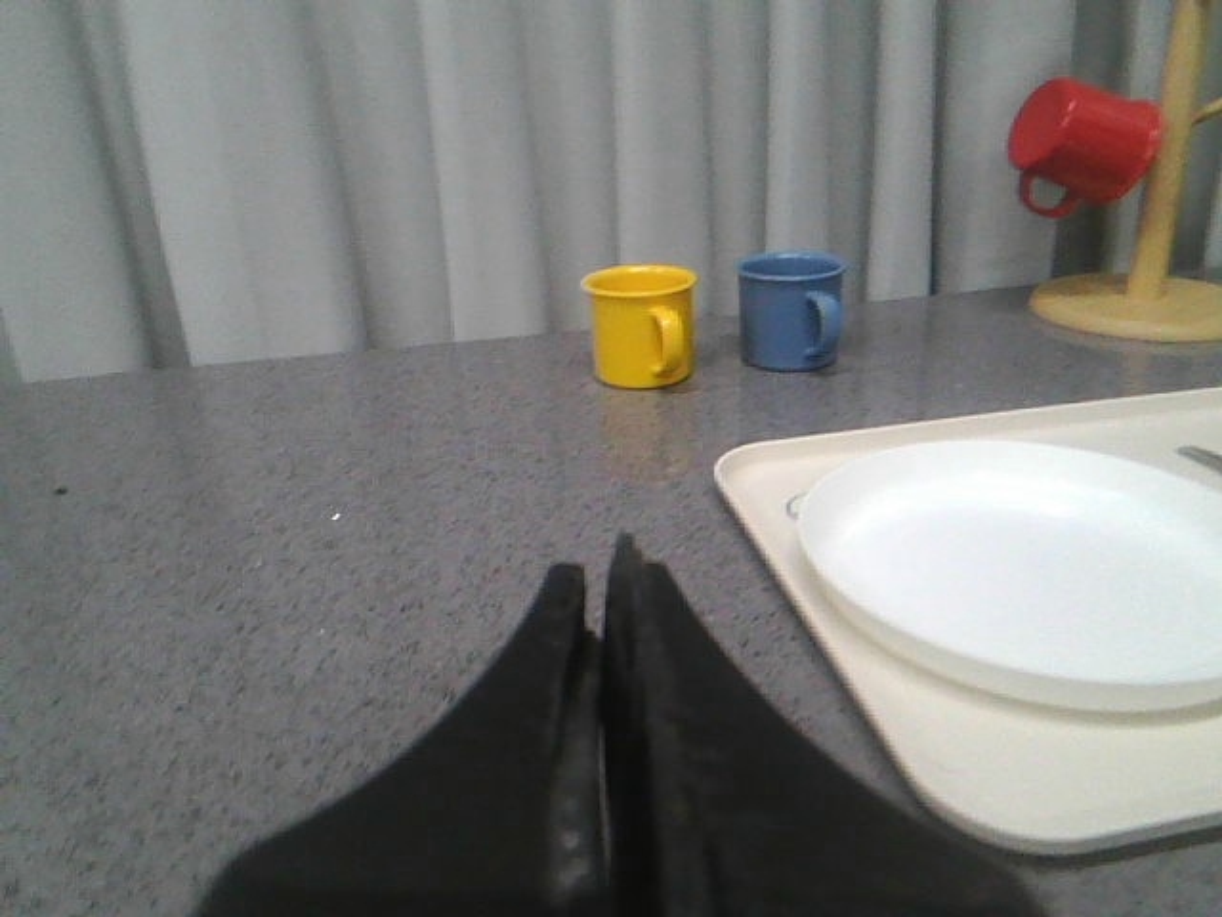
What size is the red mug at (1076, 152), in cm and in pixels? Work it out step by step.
Real size ≈ 9.8 cm
Endpoints: (1010, 133), (1144, 172)
Size in pixels = sqrt((1144 - 1010)^2 + (172 - 133)^2) = 140 px
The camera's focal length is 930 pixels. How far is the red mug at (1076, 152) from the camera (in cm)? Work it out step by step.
Depth = focal length * real size / size in pixels = 930 * 9.8 / 140 = 65.1 cm
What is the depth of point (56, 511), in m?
0.499
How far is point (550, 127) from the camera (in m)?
0.715
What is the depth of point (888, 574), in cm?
39.4
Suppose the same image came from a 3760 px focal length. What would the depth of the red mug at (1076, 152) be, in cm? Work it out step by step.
Depth = focal length * real size / size in pixels = 3760 * 9.8 / 140 = 263.2 cm
